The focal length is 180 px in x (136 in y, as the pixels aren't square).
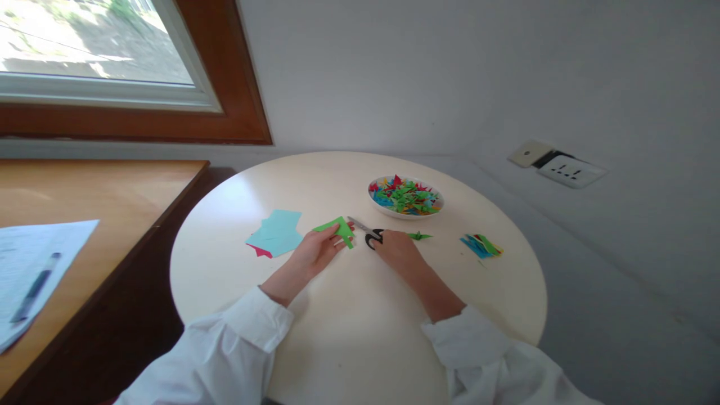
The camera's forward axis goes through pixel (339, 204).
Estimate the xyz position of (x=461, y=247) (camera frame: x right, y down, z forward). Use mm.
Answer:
(267, 125, 392)

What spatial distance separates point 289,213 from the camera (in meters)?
0.434

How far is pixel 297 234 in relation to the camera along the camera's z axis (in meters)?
0.386

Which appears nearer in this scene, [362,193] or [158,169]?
[362,193]

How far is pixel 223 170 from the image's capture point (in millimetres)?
724

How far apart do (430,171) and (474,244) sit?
1.183 ft

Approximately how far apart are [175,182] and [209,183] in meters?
0.178

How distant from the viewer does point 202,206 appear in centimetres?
42.9

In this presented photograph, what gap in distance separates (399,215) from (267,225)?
0.309 meters

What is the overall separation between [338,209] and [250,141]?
49.7cm

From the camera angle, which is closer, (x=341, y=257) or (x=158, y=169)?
(x=341, y=257)

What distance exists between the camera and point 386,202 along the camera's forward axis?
45.3 centimetres

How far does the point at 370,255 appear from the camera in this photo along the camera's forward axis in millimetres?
356

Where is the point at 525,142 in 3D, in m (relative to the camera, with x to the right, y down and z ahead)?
(0.629, -0.278, 0.607)

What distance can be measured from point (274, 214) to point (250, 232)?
0.251 ft

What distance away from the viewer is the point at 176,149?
2.215ft

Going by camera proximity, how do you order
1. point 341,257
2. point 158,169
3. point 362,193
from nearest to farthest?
point 341,257
point 362,193
point 158,169

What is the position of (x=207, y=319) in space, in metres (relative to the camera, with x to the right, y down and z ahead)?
(-0.153, 0.179, 0.210)

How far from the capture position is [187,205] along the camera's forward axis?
543 millimetres

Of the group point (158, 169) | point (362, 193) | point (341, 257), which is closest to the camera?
point (341, 257)

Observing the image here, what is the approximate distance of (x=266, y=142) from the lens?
26.01 inches

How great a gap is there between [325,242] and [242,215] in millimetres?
232
